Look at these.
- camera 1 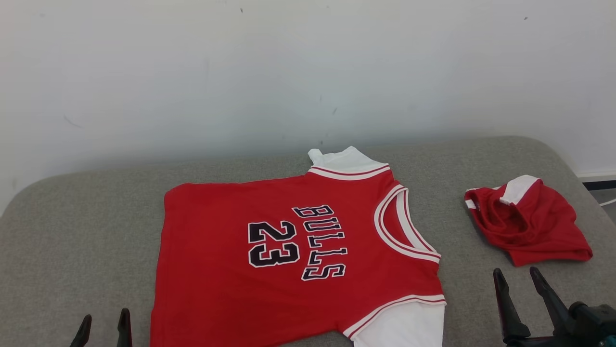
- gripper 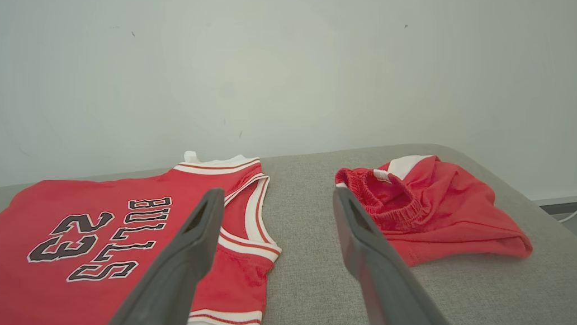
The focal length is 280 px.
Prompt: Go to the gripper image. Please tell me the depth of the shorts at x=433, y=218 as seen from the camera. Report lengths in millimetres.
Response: 278 mm.

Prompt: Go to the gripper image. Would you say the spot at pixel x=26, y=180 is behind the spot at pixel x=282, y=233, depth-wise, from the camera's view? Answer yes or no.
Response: Yes.

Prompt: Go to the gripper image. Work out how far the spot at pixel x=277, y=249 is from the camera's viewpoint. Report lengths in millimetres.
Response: 278 mm.

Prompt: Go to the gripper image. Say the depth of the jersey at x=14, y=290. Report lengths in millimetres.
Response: 269 mm.

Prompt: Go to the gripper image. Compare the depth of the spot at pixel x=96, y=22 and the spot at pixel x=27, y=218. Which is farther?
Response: The spot at pixel x=96, y=22.

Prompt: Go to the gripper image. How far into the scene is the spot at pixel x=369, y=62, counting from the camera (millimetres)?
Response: 591 mm.

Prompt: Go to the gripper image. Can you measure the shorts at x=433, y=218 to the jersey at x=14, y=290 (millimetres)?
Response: 439 mm.

